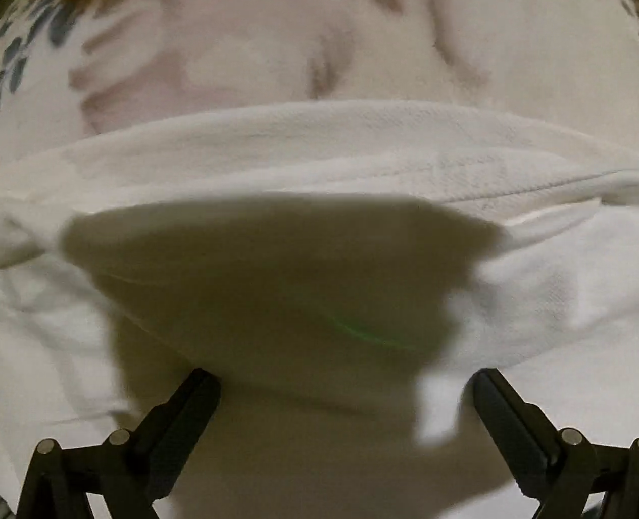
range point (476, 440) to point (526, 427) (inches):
1.6
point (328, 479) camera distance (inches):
3.5
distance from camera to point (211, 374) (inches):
3.6
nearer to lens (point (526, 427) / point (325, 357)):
point (526, 427)
